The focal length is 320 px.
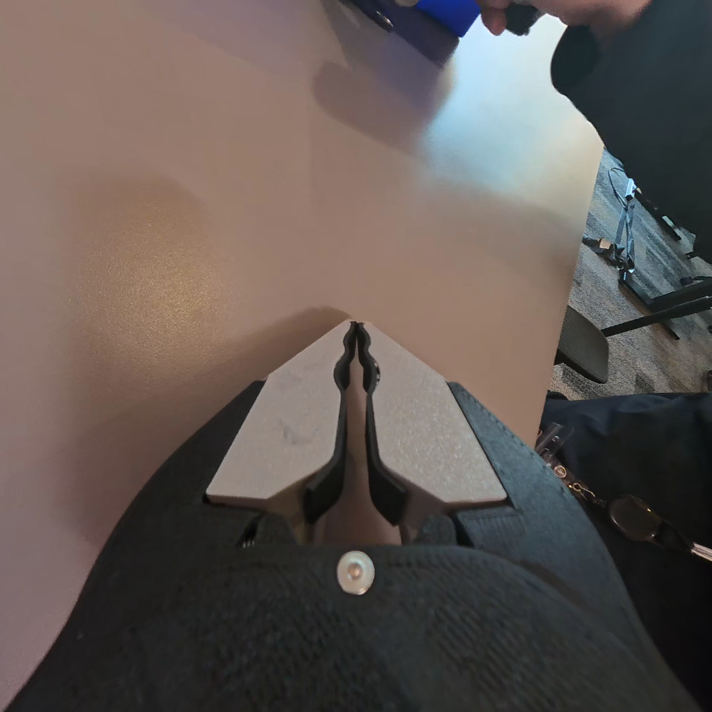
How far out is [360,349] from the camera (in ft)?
0.400

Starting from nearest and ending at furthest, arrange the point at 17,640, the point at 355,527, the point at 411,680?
the point at 411,680 → the point at 17,640 → the point at 355,527

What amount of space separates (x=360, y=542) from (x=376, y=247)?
151mm

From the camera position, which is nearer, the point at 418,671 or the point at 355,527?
the point at 418,671

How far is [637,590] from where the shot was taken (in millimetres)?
222

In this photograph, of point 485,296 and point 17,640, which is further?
point 485,296

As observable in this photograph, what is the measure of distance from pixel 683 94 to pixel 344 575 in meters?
0.325

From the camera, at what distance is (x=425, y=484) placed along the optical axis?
0.221ft

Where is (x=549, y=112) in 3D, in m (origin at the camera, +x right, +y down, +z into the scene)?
(0.204, -0.257, 0.328)

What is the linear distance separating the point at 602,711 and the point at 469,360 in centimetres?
16.2

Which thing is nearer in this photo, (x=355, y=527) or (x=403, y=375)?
(x=403, y=375)

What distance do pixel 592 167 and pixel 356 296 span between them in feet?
1.137

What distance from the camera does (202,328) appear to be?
5.23 inches

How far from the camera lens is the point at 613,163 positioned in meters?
2.320

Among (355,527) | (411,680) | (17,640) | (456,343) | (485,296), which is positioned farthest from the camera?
(485,296)

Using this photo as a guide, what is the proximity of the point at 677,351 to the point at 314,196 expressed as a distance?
269.3 cm

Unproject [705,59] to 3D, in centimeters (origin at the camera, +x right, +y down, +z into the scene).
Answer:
(20.8, -17.7, 18.4)

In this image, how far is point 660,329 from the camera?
6.374 ft

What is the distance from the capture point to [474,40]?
302 millimetres

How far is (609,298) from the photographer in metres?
1.787

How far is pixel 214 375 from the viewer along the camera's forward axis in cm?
13.0

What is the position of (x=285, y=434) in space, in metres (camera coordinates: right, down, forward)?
(-0.017, 0.019, 0.079)

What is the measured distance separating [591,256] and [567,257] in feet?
6.707
